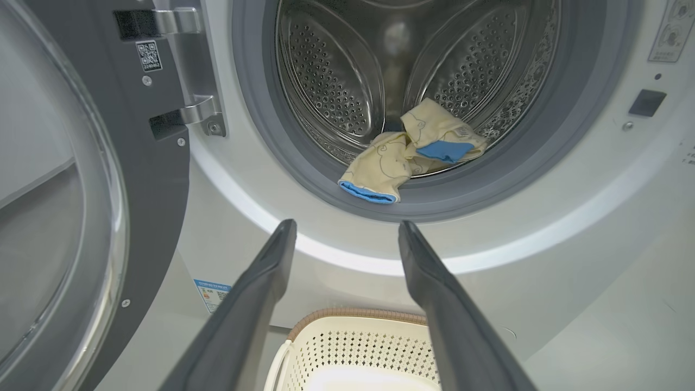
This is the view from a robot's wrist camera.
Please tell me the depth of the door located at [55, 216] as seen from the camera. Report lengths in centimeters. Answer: 16.3
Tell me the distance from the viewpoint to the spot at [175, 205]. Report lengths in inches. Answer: 9.5
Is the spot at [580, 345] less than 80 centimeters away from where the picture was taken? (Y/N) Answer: Y
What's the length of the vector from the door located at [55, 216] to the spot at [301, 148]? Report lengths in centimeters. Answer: 19.8
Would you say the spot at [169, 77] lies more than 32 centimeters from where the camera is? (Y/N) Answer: N
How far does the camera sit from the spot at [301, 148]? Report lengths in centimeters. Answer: 29.0
